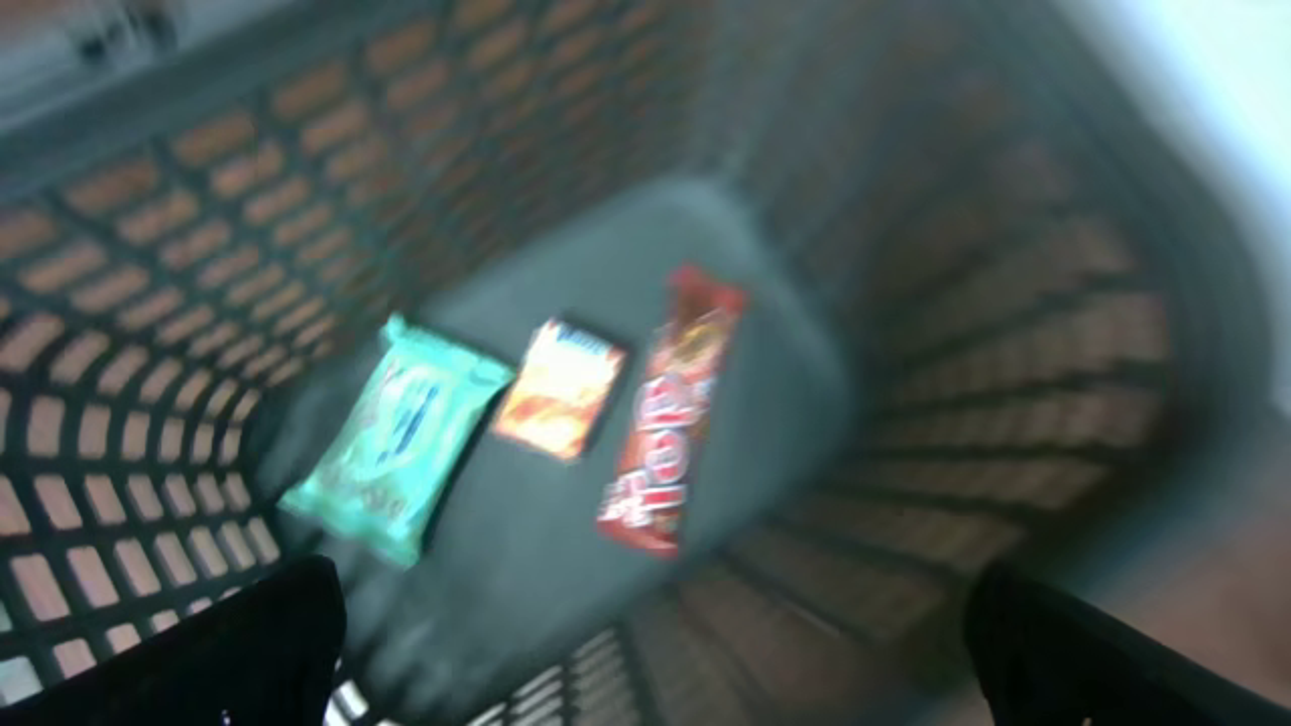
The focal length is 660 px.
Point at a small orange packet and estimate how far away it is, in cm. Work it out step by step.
Location: (559, 388)
Opposite edges: (532, 449), (587, 332)
Apparent span = √((587 - 532)² + (449 - 332)²) = 129 px
Actual span ≈ 7.8 cm
Distance from the camera = focal length × actual span / apparent span = 660 × 7.8 / 129 = 39.9 cm
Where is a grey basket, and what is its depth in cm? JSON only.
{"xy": [182, 240], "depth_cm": 25.6}
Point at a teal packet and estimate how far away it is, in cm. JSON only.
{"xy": [396, 436], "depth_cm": 38.5}
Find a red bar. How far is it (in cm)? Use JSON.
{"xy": [666, 412], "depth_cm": 41.2}
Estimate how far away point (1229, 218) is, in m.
0.206
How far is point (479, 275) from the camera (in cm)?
42.3
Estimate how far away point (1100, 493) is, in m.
0.222
